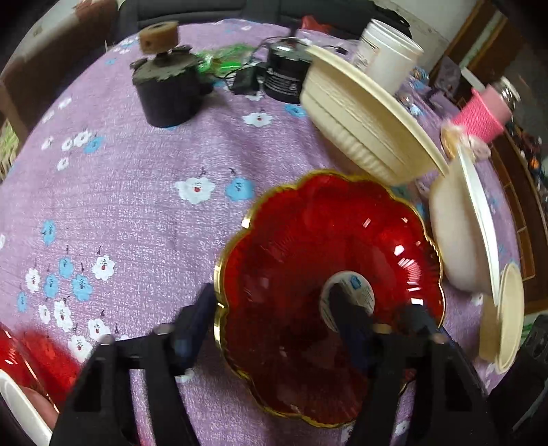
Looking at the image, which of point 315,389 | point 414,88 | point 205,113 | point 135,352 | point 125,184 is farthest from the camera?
point 414,88

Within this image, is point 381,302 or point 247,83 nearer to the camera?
point 381,302

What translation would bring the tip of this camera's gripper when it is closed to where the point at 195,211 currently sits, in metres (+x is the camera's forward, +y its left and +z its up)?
(0.001, 0.051, 0.047)

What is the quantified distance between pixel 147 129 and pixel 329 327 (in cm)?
21.8

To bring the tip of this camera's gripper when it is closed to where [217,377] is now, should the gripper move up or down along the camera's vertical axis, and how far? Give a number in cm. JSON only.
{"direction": "down", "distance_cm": 5.3}

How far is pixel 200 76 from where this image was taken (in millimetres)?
140

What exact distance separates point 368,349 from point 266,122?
0.182 m

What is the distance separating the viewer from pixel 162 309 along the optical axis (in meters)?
0.110

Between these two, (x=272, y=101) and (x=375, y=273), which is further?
(x=272, y=101)

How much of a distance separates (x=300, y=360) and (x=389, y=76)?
0.333 meters

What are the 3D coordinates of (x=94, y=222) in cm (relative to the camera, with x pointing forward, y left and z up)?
(11.7, 13.5, 0.7)

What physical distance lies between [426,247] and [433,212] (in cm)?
2.9

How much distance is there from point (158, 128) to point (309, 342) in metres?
0.209

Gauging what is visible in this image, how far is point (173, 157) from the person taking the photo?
144 millimetres

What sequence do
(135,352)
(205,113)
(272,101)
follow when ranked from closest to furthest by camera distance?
1. (135,352)
2. (205,113)
3. (272,101)

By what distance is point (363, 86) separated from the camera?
0.077 metres

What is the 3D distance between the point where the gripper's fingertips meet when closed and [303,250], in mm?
30

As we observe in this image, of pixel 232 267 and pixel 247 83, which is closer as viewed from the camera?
pixel 232 267

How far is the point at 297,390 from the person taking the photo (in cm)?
9.6

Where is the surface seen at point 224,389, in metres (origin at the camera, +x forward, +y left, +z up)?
(0.099, 0.029, -0.096)

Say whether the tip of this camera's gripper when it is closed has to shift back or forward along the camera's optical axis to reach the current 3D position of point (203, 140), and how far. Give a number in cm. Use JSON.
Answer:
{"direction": "forward", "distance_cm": 2.1}

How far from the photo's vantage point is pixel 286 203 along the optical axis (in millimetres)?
122

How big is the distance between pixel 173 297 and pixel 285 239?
7.7 cm

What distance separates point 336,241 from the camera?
0.139m

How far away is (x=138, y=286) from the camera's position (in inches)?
4.37

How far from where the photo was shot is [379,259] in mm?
141

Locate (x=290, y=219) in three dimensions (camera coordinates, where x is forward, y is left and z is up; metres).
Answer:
(0.125, -0.010, 0.007)
